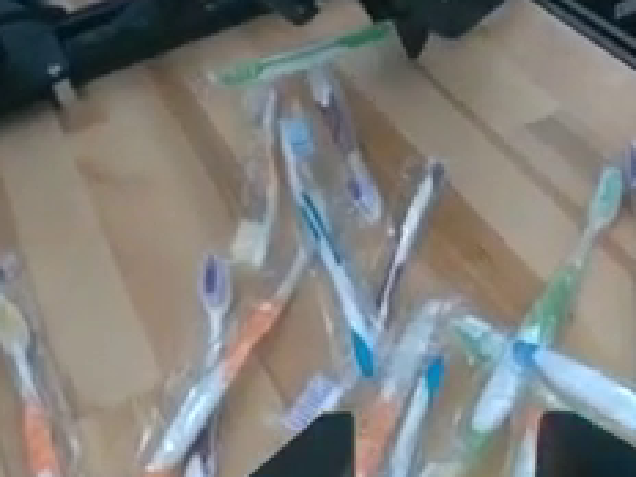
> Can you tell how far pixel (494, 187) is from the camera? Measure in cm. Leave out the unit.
46.5
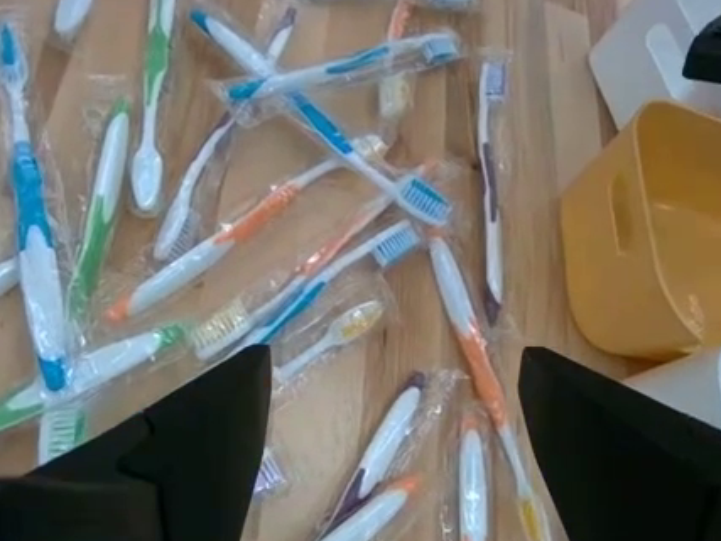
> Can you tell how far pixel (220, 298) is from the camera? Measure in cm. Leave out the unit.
26.2
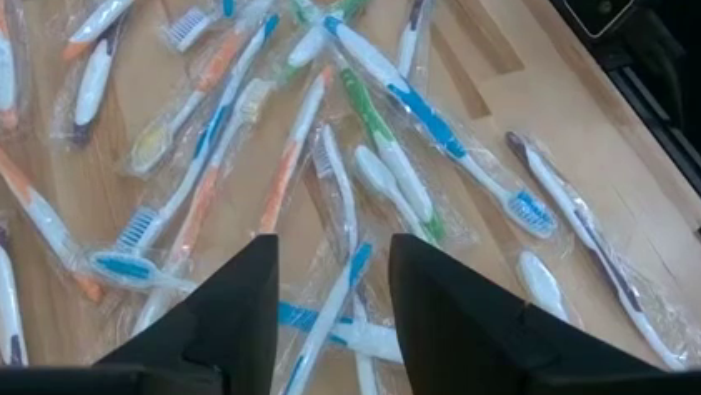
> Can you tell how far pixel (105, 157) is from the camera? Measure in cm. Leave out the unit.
28.8
